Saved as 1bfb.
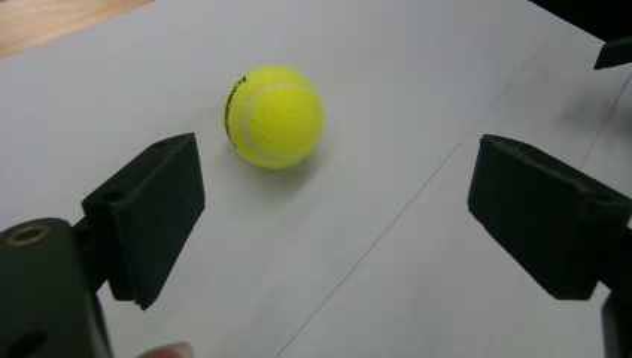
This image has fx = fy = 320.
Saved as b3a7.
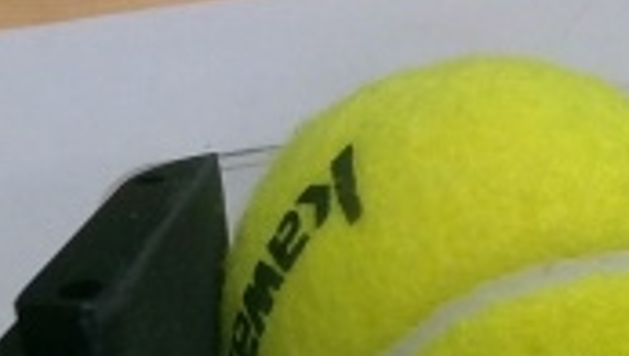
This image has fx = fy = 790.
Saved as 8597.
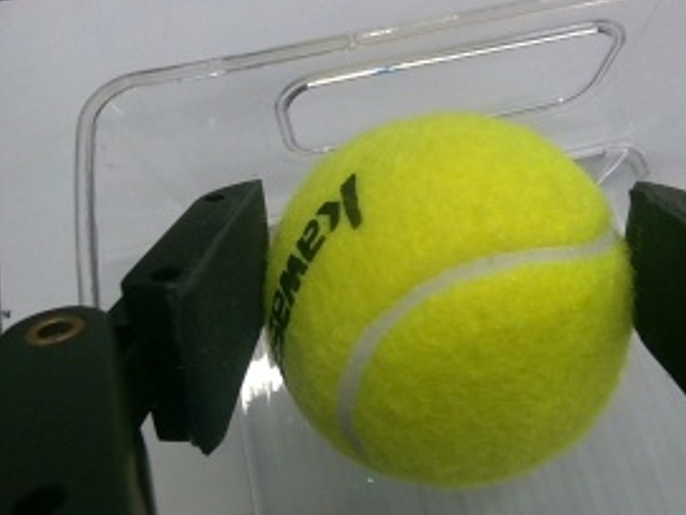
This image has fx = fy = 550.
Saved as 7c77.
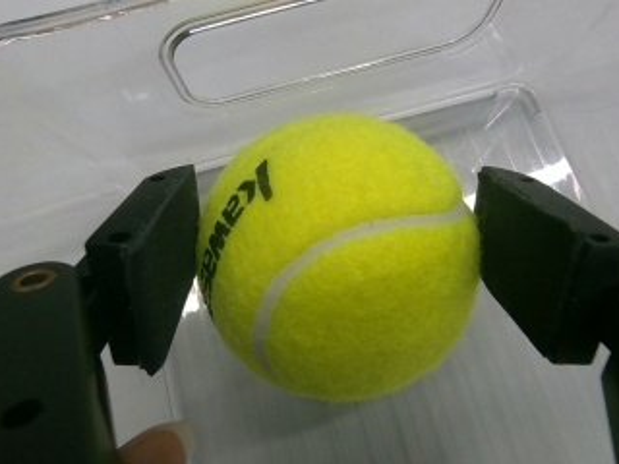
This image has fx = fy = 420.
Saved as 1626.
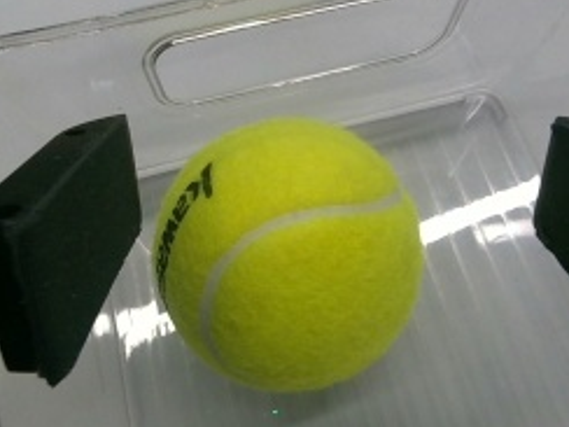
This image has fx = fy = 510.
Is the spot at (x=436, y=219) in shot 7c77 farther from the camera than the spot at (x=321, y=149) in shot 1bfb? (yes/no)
no
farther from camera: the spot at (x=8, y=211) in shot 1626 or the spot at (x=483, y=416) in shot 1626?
the spot at (x=483, y=416) in shot 1626
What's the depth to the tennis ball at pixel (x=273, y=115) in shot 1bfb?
approx. 0.188 metres
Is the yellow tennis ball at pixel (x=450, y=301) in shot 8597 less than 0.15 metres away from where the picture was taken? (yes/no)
yes
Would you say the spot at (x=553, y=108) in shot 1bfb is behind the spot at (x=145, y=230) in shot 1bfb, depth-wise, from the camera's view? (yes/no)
yes
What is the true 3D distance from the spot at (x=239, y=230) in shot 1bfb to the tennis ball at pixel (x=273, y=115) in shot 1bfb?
approx. 0.077 metres
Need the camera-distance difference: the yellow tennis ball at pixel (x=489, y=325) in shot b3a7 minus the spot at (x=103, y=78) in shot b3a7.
approx. -0.200 metres
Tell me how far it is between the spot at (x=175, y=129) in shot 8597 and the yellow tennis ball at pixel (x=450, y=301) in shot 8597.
approx. 0.091 metres
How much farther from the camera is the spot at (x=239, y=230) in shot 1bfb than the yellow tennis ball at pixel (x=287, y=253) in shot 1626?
0.105 metres
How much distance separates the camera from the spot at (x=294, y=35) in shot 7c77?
approx. 0.167 metres
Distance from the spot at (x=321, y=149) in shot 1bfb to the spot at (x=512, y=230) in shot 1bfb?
approx. 0.178 metres
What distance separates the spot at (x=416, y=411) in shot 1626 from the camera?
approx. 0.151 metres
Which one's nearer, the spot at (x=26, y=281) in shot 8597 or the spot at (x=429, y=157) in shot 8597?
the spot at (x=429, y=157) in shot 8597
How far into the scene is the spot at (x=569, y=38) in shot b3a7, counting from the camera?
approx. 0.258 metres
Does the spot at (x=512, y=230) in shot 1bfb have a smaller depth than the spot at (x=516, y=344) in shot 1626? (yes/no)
yes
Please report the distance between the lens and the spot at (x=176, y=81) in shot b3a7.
approx. 0.261 metres
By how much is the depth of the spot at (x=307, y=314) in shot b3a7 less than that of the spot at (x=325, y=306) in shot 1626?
0.035 metres
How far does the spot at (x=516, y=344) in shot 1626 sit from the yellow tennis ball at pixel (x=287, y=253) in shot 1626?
approx. 0.095 metres
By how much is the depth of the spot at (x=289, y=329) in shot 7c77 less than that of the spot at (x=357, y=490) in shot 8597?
0.081 metres
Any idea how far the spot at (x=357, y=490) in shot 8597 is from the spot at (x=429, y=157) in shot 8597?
approx. 0.112 metres
